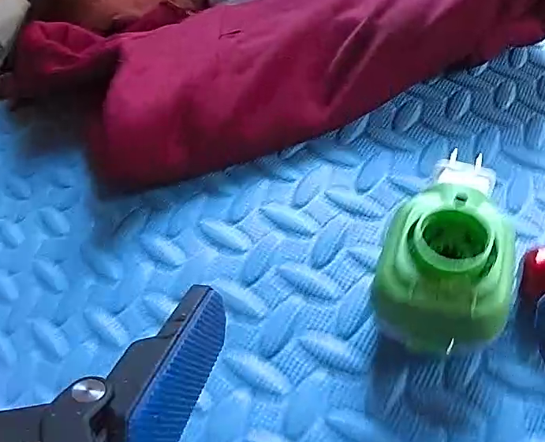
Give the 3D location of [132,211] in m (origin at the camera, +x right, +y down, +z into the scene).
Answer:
(-0.073, -0.003, 0.245)

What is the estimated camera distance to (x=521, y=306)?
179 millimetres

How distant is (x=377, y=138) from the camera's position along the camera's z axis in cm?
24.9

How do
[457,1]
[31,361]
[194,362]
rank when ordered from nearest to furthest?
1. [194,362]
2. [31,361]
3. [457,1]

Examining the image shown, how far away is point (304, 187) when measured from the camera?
0.775ft

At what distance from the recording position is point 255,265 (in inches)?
8.46

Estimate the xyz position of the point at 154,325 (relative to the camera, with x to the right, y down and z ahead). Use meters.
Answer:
(-0.052, 0.046, 0.205)

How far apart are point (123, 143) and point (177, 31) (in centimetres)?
11.3

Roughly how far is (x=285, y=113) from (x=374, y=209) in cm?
6.9

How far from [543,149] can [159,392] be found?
227 millimetres

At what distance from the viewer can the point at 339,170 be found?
240 mm

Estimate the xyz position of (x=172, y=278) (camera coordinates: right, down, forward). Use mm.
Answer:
(-46, 27, 218)

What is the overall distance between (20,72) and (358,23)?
0.25 meters

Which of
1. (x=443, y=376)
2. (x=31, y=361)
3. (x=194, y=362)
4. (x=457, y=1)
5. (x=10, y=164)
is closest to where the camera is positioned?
(x=194, y=362)

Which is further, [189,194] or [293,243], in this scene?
[189,194]

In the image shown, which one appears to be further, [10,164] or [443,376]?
[10,164]

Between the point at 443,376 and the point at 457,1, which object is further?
the point at 457,1

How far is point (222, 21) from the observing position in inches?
12.08

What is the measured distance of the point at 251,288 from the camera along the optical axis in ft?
0.68

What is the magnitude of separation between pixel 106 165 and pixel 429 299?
0.17m

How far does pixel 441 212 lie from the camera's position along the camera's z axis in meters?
0.17

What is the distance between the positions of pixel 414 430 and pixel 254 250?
104 mm

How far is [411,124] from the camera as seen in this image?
0.25 metres
